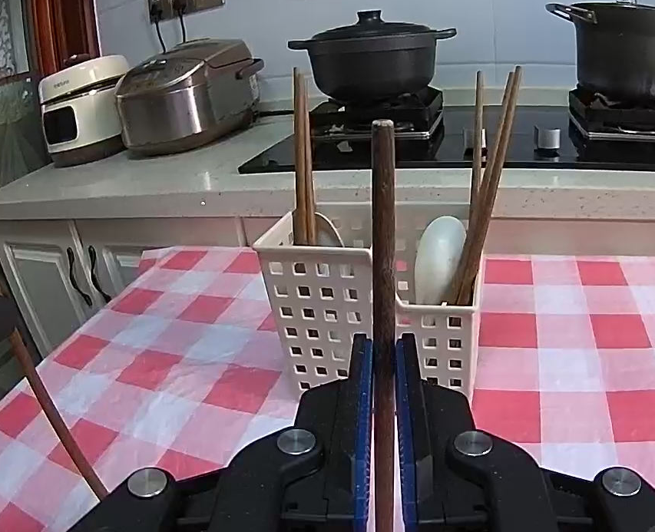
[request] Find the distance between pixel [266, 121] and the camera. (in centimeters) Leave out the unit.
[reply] 109.2
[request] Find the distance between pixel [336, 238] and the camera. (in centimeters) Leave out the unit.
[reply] 37.3
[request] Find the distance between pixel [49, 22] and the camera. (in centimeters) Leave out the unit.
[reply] 114.8
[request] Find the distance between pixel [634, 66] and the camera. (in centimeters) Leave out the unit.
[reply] 57.6
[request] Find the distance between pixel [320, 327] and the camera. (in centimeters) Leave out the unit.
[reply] 33.4
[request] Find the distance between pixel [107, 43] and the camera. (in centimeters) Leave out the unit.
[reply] 126.2
